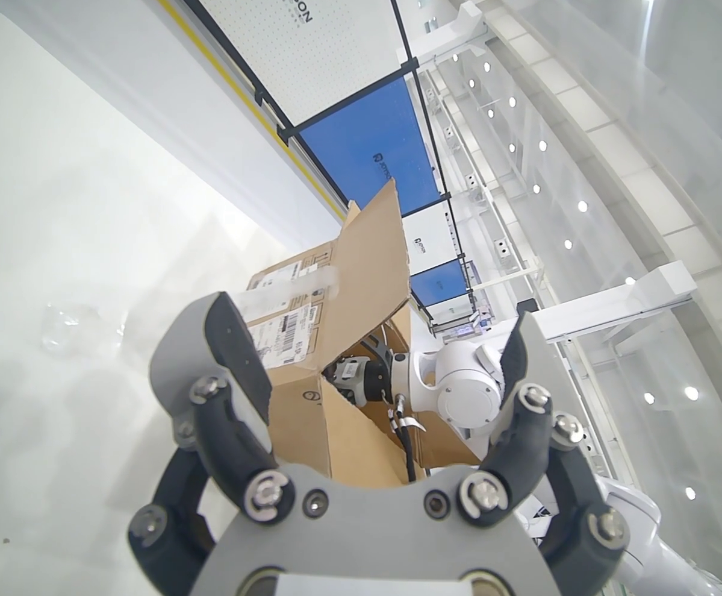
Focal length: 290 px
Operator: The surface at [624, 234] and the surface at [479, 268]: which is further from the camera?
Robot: surface at [479, 268]
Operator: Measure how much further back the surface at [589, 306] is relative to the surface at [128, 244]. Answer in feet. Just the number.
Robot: 13.9
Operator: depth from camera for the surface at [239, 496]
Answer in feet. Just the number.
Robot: 0.2
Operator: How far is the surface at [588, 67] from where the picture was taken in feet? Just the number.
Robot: 14.3
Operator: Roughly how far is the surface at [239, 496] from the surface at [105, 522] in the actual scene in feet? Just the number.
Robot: 0.9
